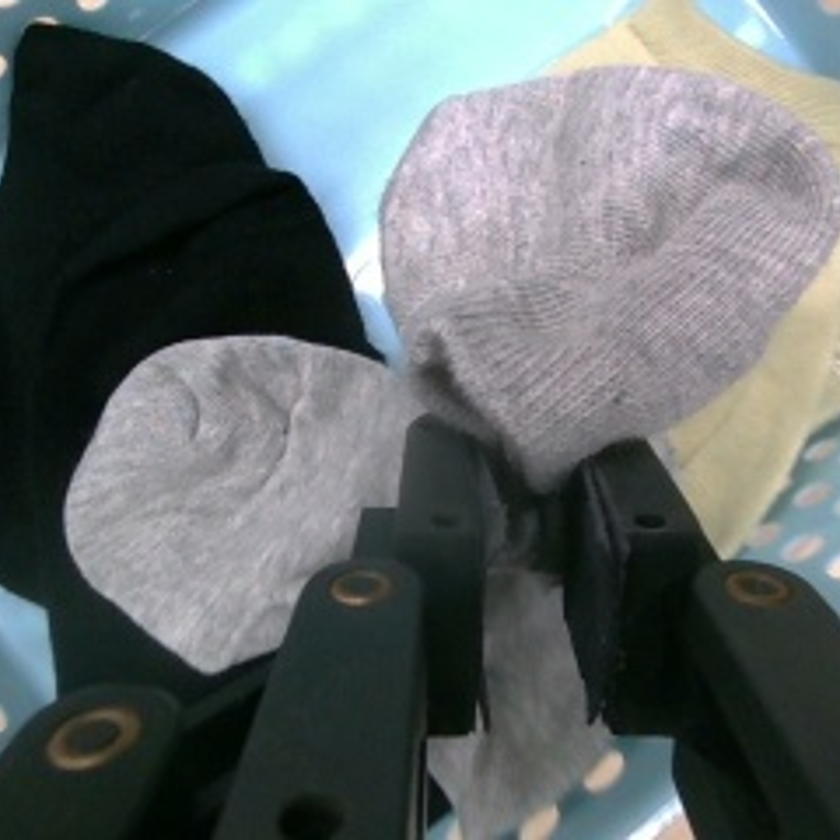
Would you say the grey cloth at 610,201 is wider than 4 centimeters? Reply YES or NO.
YES
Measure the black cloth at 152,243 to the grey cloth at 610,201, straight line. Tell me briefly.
Close to 11.5 centimeters.
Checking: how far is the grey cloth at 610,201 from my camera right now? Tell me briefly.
10.7 centimeters.
